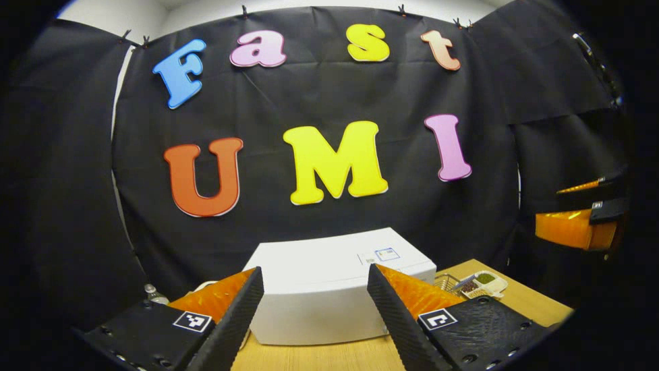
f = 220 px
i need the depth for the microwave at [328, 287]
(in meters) ~0.333 m.
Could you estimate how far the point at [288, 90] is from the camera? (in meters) ~0.668 m.
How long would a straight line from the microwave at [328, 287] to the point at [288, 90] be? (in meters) ~0.679 m.
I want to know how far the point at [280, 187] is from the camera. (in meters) ~0.681 m.
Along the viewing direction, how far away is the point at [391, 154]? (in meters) ~0.725 m.
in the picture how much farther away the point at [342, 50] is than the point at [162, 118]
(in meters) ~0.123 m.
